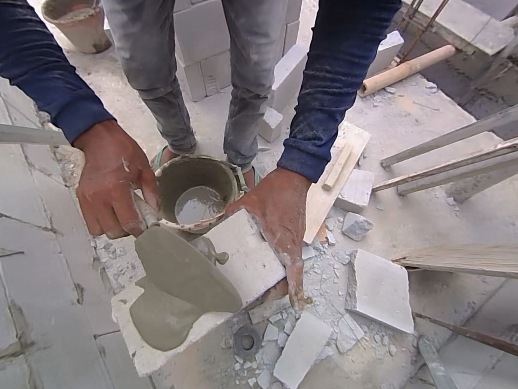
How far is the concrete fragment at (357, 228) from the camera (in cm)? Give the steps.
Endpoints: (346, 214), (371, 229)
True span ≈ 10.9 cm
Span in the image = √((371 - 346)² + (229 - 214)²) = 29 px
Focal length ≈ 240 px
Depth = focal length × true span / span in the image = 240 × 10.9 / 29 = 90.2 cm
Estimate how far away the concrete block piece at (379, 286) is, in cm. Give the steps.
Endpoints: (353, 251), (412, 333)
True span ≈ 34.0 cm
Span in the image = √((412 - 353)² + (333 - 251)²) = 101 px
Depth = focal length × true span / span in the image = 240 × 34.0 / 101 = 80.8 cm
